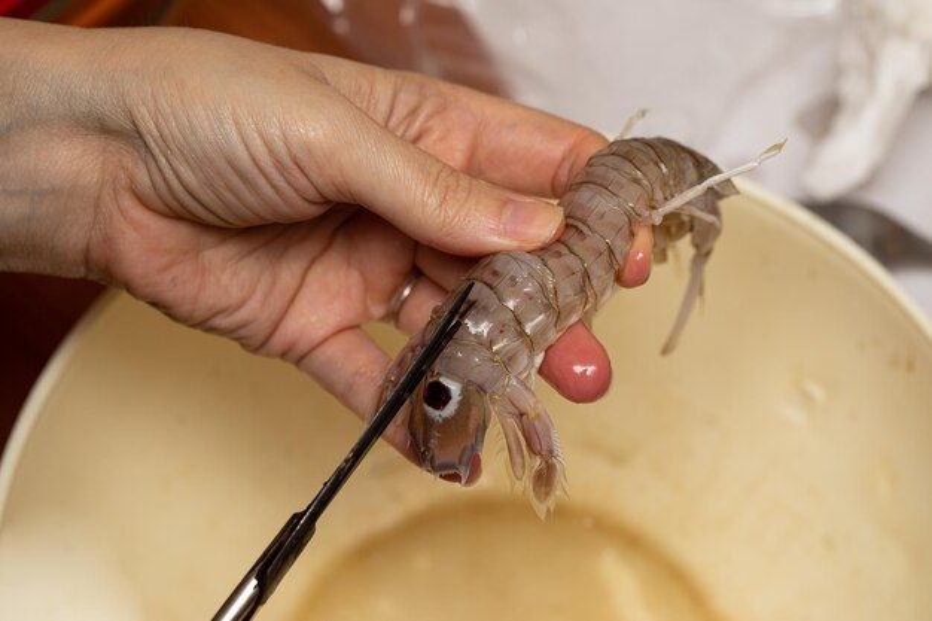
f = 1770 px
viewer distance to the mantis shrimp seen at (559, 303) ... 0.497m
